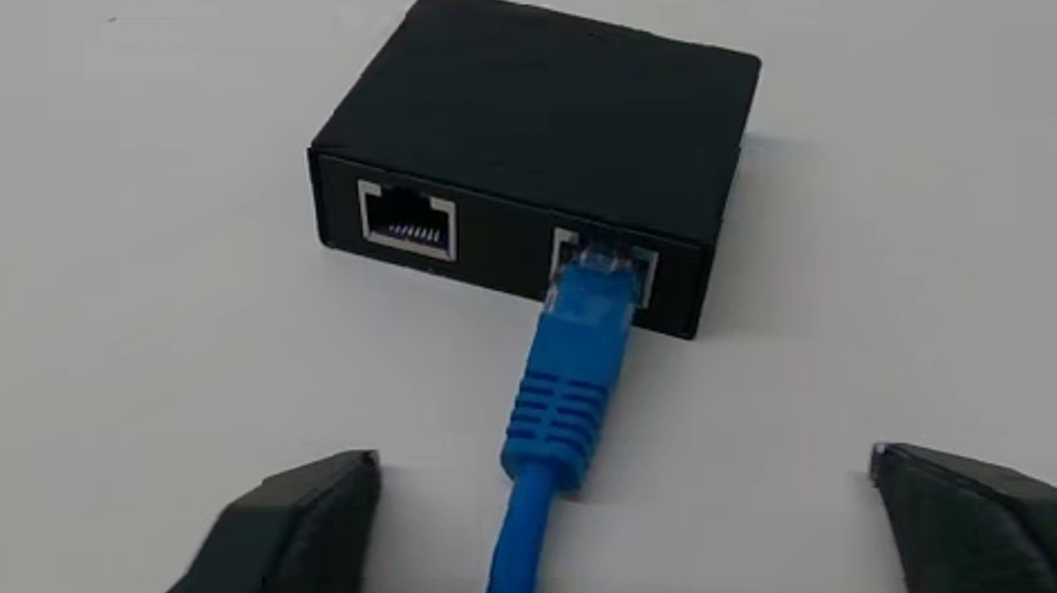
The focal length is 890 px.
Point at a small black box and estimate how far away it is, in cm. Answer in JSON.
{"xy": [507, 135], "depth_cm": 12.3}
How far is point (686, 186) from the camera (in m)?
0.120
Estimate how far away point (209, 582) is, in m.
0.068
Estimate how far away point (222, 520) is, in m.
0.075
